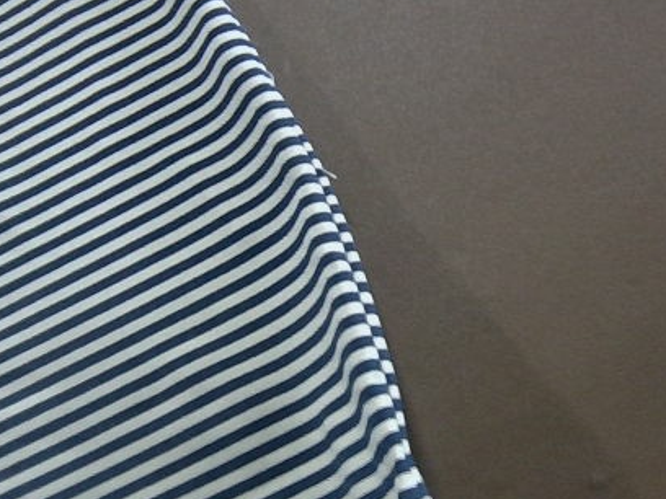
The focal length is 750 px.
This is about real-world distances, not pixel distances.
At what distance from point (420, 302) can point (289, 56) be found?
3.44 inches

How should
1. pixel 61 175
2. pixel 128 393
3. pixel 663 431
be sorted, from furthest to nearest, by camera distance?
pixel 61 175, pixel 128 393, pixel 663 431

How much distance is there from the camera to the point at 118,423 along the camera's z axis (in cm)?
20.6

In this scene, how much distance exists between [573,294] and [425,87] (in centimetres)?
7.4

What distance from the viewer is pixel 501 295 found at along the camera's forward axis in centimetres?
19.7

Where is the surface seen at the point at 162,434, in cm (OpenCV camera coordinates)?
(-4.5, 4.9, 20.2)

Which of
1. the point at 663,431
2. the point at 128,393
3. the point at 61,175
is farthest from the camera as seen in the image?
the point at 61,175

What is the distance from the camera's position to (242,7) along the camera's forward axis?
0.24m

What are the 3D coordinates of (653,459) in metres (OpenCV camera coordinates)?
(0.078, 0.051, 0.177)

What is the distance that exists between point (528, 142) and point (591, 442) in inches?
3.26

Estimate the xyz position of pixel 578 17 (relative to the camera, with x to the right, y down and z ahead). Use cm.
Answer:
(7.1, -6.7, 21.6)

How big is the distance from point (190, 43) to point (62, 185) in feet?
0.19

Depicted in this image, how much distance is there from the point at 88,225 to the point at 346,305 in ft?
0.28

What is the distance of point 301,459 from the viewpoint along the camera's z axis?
0.19 meters

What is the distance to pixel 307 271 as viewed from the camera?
0.20 m

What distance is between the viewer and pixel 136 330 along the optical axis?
213mm

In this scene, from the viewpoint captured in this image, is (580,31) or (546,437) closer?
(546,437)

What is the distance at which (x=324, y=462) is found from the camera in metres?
0.19

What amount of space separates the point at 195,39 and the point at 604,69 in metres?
0.12

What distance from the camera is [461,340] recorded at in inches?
7.72

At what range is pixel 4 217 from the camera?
0.23m

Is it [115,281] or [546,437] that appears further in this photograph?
[115,281]
